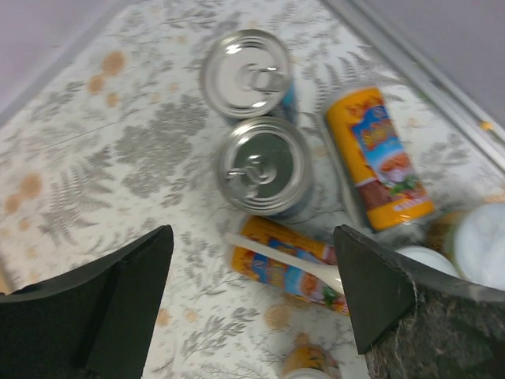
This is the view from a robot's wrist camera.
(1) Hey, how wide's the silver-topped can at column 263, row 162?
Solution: 85 mm
